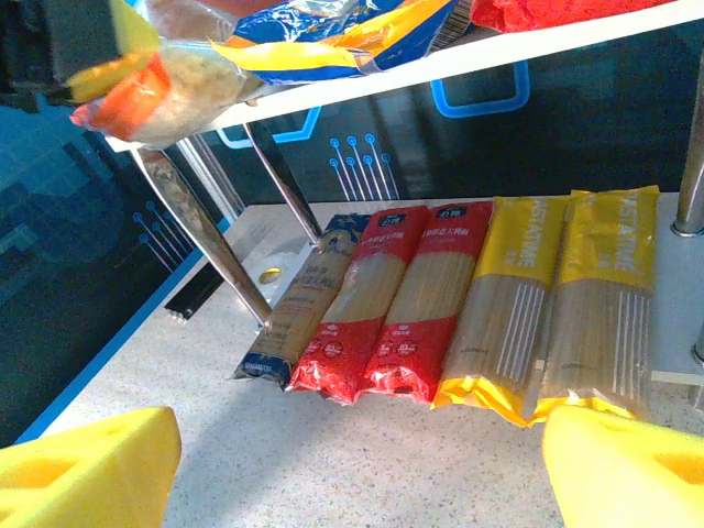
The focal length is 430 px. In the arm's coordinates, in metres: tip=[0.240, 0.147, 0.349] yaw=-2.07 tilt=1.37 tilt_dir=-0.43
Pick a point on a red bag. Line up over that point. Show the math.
Red bag: at (404, 367)
Going straight down, the gripper lands: below the picture
Error right in the picture ≈ -0.038 m
Error up in the picture ≈ 0.199 m
Picture right, in the arm's axes = (cos(yaw), sin(yaw)) = (cos(-2.07), sin(-2.07)) = (-0.479, -0.878)
Picture up, in the arm's axes = (-sin(yaw), cos(yaw)) = (0.878, -0.479)
Move = error right × picture right + error up × picture up = -0.038 × (-0.479, -0.878) + 0.199 × (0.878, -0.479) = (0.193, -0.062) m
Goal = tip + move = (0.240, 0.147) + (0.193, -0.062) = (0.433, 0.085) m
Length of the move = √(0.193² + (-0.062)²) = 0.203 m
Lined up already (within 0.02 m)? 0.203 ≥ 0.02, so no
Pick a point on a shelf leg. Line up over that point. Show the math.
Shelf leg: at (162, 175)
Going straight down, the gripper lands: below the picture
Error right in the picture ≈ -0.212 m
Error up in the picture ≈ 0.333 m
Picture right, in the arm's axes = (cos(yaw), sin(yaw)) = (cos(-2.07), sin(-2.07)) = (-0.479, -0.878)
Picture up, in the arm's axes = (-sin(yaw), cos(yaw)) = (0.878, -0.479)
Move = error right × picture right + error up × picture up = -0.212 × (-0.479, -0.878) + 0.333 × (0.878, -0.479) = (0.394, 0.027) m
Goal = tip + move = (0.240, 0.147) + (0.394, 0.027) = (0.634, 0.174) m
Length of the move = √(0.394² + 0.027²) = 0.395 m
Lined up already (within 0.02 m)? 0.395 ≥ 0.02, so no
